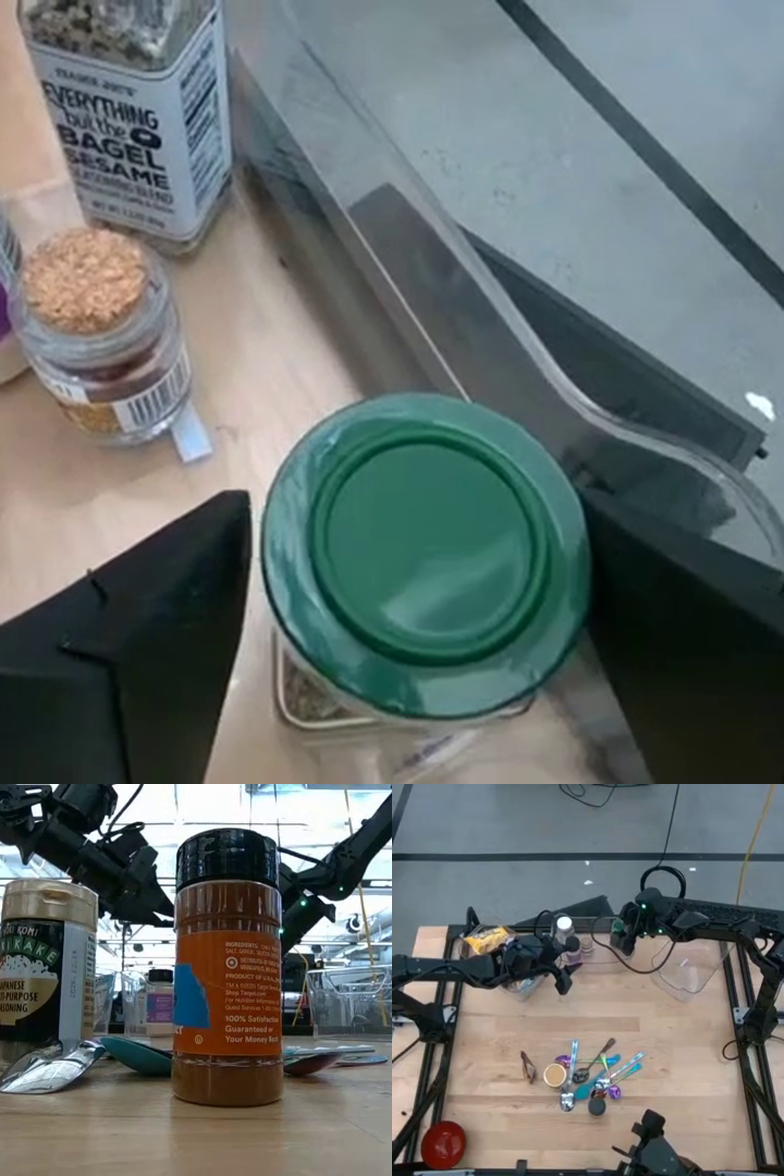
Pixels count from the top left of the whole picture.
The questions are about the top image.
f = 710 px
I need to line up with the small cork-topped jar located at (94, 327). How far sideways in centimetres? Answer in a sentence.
Seen from the wrist camera, the small cork-topped jar located at (94, 327) is offset from the fingertips by 7.0 centimetres left.
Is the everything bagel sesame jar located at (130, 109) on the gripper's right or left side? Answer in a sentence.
With respect to the fingers, the everything bagel sesame jar located at (130, 109) is located on the left.
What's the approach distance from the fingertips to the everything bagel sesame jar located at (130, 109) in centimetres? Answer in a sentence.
Projected onto the approach axis, the distance from the fingertips to the everything bagel sesame jar located at (130, 109) comes to 10.9 centimetres.
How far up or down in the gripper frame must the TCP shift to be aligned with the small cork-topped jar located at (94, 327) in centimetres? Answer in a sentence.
In the eye-in-hand camera, the up/down gap between the gripper's aim and the small cork-topped jar located at (94, 327) is 1.1 centimetres up.
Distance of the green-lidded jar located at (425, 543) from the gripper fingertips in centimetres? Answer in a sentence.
The distance separating the green-lidded jar located at (425, 543) from the fingertips is 2.1 centimetres.
